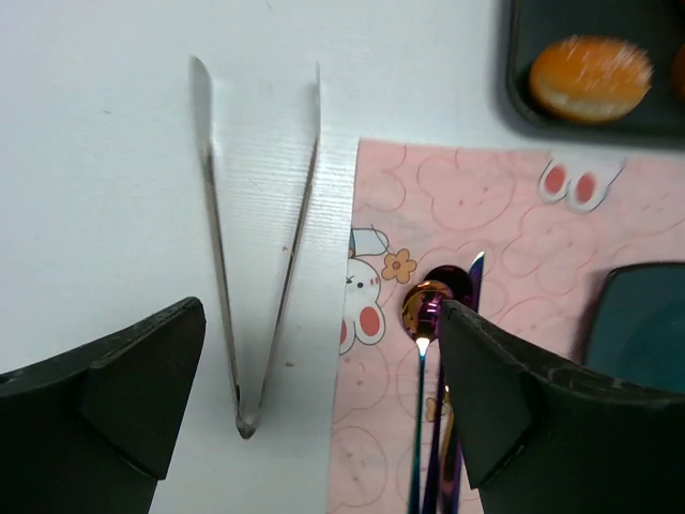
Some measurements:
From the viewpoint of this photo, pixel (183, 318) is 12.9 cm away.
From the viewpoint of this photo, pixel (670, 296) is 31.7 cm away.
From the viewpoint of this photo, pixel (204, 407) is 32.1 cm away.
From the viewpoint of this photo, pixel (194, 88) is 32.0 cm away.
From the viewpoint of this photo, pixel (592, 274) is 33.2 cm away.
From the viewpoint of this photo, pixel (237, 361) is 32.1 cm away.
